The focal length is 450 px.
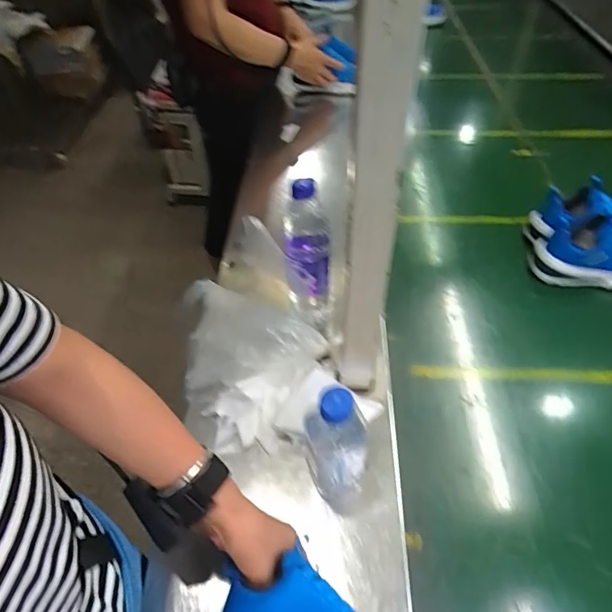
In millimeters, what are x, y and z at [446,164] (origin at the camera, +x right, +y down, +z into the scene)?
(355, -359, 1142)

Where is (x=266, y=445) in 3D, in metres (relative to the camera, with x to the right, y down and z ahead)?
(-0.049, 0.171, 0.553)

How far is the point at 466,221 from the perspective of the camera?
85.7cm

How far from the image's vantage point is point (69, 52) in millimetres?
2292

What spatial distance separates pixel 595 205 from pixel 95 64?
100.86 inches

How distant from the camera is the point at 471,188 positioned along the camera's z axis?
1186mm

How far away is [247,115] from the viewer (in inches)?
43.20

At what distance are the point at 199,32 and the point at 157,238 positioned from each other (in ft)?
4.002

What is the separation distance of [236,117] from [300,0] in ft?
2.090

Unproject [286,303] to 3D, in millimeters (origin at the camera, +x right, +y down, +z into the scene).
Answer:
(-29, -3, 654)

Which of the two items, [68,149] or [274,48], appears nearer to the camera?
[274,48]

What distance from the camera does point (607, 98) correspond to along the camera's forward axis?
3.722 ft

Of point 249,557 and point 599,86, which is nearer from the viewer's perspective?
point 249,557

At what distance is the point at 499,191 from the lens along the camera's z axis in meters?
1.156

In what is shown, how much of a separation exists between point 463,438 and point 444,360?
127 mm

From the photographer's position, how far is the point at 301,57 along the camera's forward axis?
1.048m

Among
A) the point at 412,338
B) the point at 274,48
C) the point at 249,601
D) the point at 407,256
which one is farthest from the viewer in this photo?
the point at 274,48

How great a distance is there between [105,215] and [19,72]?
2.479ft

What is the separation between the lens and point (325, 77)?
3.769ft

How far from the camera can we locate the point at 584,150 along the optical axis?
1.014 metres

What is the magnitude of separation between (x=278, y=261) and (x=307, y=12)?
4.130 ft

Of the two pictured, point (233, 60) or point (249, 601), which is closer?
point (249, 601)

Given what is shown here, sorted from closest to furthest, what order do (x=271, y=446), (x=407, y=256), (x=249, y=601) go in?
(x=249, y=601)
(x=271, y=446)
(x=407, y=256)
